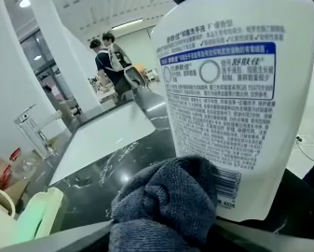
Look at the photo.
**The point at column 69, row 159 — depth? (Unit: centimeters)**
Roughly 36.6 centimeters.

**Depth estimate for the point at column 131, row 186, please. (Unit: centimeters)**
The depth is 8.2 centimeters.

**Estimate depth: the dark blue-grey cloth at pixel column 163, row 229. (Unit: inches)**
I'd say 2.2 inches.

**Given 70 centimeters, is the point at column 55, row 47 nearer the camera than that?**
no

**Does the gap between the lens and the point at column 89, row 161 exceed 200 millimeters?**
yes

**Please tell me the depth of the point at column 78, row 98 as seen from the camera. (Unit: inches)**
69.8 inches from the camera.

